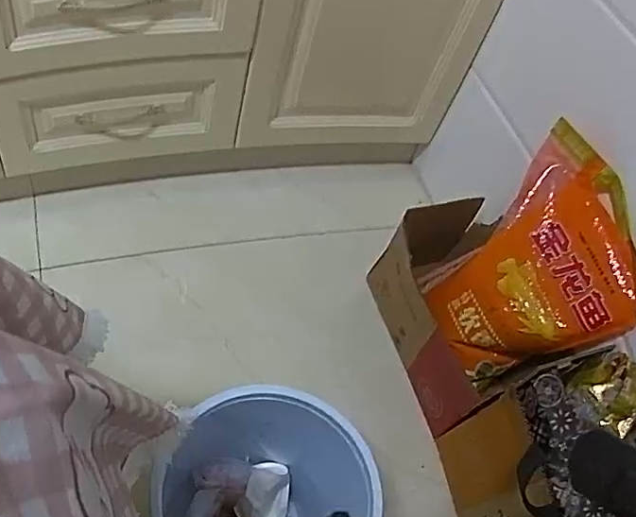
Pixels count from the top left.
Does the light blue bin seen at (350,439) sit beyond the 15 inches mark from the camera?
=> Yes
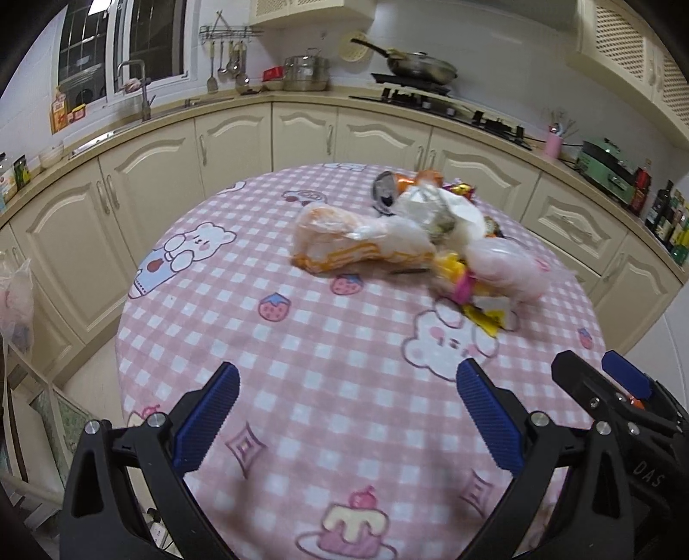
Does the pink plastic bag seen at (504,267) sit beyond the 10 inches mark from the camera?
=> No
